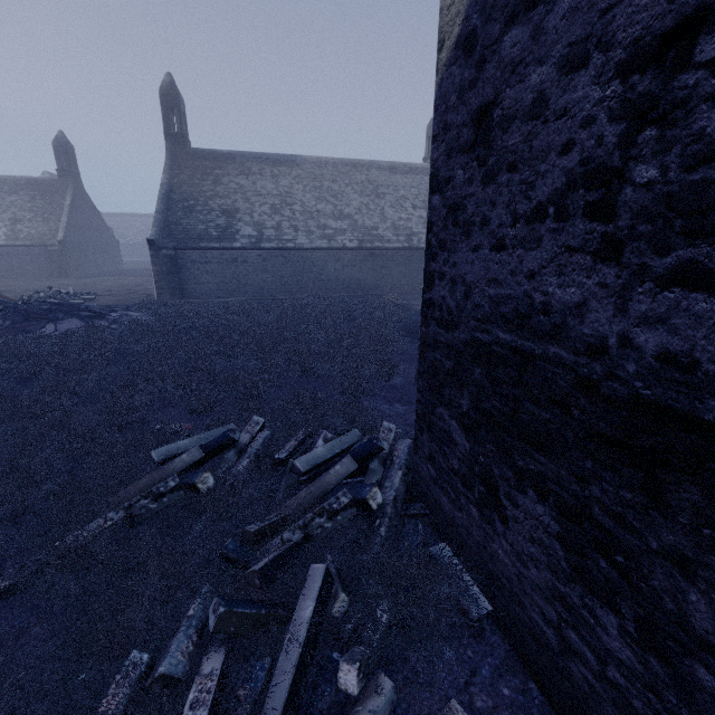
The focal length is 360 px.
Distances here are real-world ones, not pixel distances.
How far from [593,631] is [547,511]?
658 millimetres

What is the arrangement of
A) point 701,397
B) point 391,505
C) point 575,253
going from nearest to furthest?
point 701,397
point 575,253
point 391,505

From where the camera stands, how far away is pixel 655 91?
151cm

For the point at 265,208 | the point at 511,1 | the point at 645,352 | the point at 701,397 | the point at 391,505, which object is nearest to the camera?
the point at 701,397

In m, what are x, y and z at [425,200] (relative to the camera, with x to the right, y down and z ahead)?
(4.90, -11.39, 25.94)

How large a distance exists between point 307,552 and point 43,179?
47.6 m

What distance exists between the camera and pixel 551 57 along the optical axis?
78.8 inches

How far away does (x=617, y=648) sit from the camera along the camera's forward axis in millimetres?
1939

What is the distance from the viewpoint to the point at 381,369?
27.7 feet

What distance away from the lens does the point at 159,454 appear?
15.2 ft

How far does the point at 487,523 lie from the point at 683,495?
66.2 inches

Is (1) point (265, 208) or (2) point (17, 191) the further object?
(2) point (17, 191)

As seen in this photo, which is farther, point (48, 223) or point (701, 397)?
point (48, 223)

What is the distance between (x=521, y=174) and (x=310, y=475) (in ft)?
13.1

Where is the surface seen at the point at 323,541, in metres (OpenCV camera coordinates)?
(-0.34, 1.83, 3.56)

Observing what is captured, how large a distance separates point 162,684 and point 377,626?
5.04ft

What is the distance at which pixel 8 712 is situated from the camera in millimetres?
2252

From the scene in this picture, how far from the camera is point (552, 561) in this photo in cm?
233

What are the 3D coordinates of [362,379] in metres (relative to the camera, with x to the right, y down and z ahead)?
(0.12, 0.50, 8.19)

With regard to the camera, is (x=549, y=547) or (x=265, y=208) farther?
(x=265, y=208)

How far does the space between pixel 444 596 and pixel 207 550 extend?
2.18 m

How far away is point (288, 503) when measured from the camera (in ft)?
12.5

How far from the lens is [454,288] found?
10.5ft
